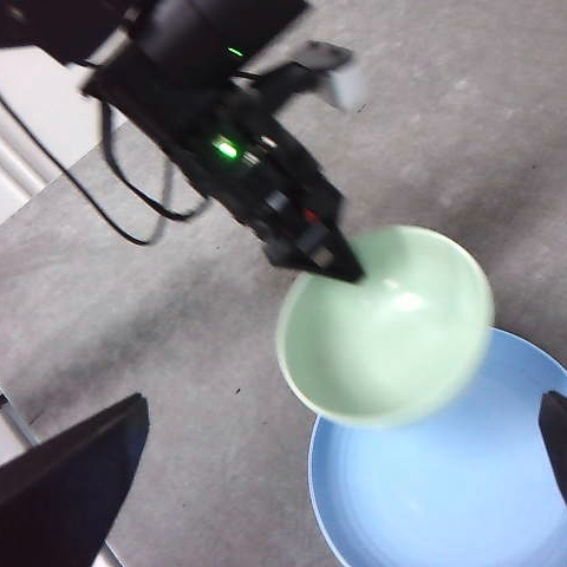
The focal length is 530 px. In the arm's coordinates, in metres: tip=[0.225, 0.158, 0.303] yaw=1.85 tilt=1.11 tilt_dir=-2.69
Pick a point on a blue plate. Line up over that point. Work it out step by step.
Blue plate: pixel (454, 489)
Spot straight below the gripper: below the image
Gap right in the image ≈ -0.007 m
Gap up in the image ≈ 0.074 m
Image right, in the arm's axes = (cos(yaw), sin(yaw)) = (cos(1.85), sin(1.85)) = (-0.276, 0.961)
Image up, in the arm's axes = (-sin(yaw), cos(yaw)) = (-0.961, -0.276)
Move = gap right × image right + gap up × image up = -0.007 × (-0.276, 0.961) + 0.074 × (-0.961, -0.276) = (-0.069, -0.027) m
Target = tip + move = (0.225, 0.158) + (-0.069, -0.027) = (0.156, 0.131) m
Distance to move = √((-0.069)² + (-0.027)²) = 0.074 m
Lined up before the move (within 0.02 m)? 0.074 ≥ 0.02, so no
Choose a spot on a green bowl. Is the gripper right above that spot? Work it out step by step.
Green bowl: pixel (377, 351)
Spot straight below the gripper: below the image
Gap right in the image ≈ -0.038 m
Gap up in the image ≈ 0.140 m
Image right, in the arm's axes = (cos(yaw), sin(yaw)) = (cos(1.85), sin(1.85)) = (-0.276, 0.961)
Image up, in the arm's axes = (-sin(yaw), cos(yaw)) = (-0.961, -0.276)
Move = gap right × image right + gap up × image up = -0.038 × (-0.276, 0.961) + 0.140 × (-0.961, -0.276) = (-0.124, -0.075) m
Target = tip + move = (0.225, 0.158) + (-0.124, -0.075) = (0.101, 0.083) m
Distance to move = √((-0.124)² + (-0.075)²) = 0.145 m
Lined up (within 0.02 m)? 0.145 ≥ 0.02, so no
